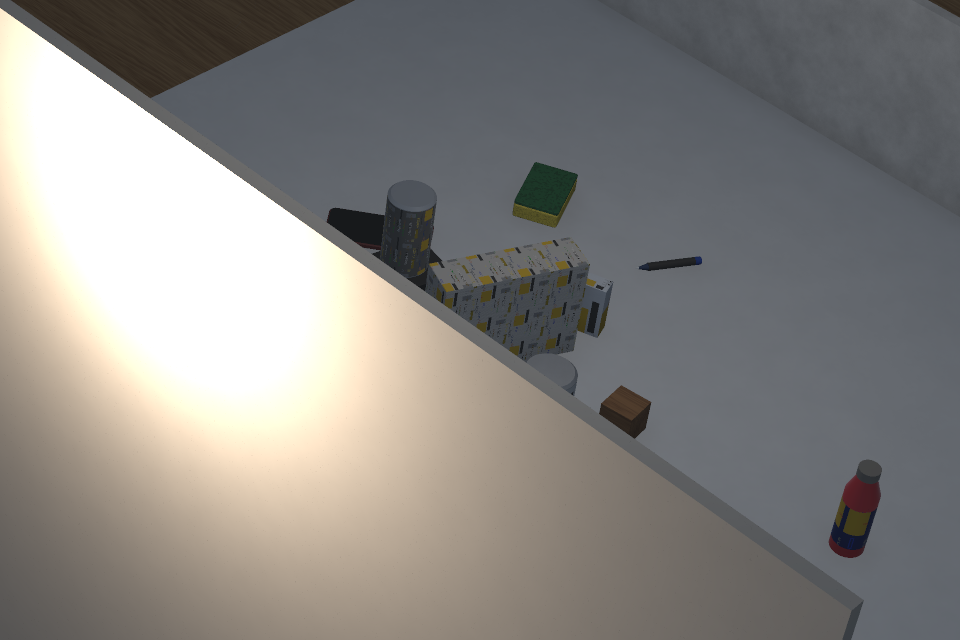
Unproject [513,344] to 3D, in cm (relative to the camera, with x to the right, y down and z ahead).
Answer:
(4.5, 3.3, 327.6)

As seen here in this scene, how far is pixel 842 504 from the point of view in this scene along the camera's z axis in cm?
305.7

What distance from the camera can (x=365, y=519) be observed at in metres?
2.763

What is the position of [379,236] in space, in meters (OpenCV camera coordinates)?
(-0.144, -0.120, 3.464)

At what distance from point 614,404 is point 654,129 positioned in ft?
2.301

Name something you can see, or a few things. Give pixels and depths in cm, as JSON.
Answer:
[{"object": "bottle", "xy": [856, 511], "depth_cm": 304.2}, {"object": "box", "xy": [517, 294], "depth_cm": 321.5}]

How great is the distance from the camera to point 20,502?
3343 millimetres

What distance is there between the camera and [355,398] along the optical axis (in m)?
2.673

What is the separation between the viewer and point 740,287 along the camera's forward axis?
348.5 cm

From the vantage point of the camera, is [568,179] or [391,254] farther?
[568,179]

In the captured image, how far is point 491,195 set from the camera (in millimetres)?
3580

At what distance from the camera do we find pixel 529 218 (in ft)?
11.617

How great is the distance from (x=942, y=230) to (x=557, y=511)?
1.337 meters

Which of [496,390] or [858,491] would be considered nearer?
[496,390]

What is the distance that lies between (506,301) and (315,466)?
0.520 m

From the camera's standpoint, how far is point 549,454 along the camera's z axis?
97.44 inches

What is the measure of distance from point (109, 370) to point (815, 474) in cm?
93.8

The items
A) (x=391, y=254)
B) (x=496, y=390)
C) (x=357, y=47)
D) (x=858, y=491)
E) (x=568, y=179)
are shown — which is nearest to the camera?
(x=496, y=390)
